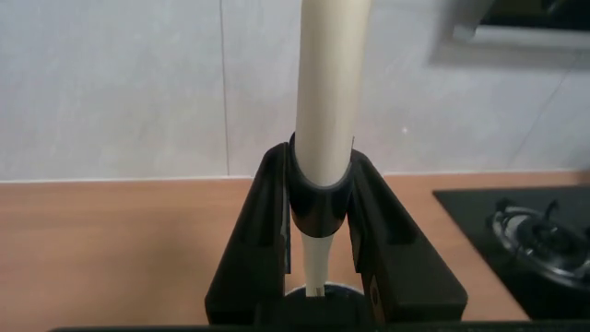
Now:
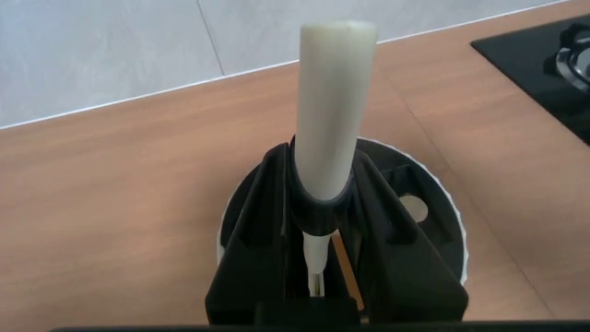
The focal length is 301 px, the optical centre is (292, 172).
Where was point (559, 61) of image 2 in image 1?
[496, 221]
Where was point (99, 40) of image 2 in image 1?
[132, 129]
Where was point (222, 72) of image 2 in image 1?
[228, 173]
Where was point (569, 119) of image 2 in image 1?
[502, 274]
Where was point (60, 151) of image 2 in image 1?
[62, 219]
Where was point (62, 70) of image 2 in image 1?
[88, 144]
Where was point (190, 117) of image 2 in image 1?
[193, 210]
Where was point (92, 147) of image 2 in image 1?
[95, 220]
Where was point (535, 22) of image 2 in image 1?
[480, 183]
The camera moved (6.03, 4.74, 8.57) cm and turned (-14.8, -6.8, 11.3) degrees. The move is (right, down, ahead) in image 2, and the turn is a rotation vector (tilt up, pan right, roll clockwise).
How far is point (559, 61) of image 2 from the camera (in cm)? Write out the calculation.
Match in image 1: (496, 221)
Lens distortion: too large to triangulate
Estimated depth ≈ 54.1 cm
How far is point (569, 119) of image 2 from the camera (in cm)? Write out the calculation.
Match in image 1: (502, 274)
Lens distortion: too large to triangulate
Estimated depth ≈ 46.9 cm
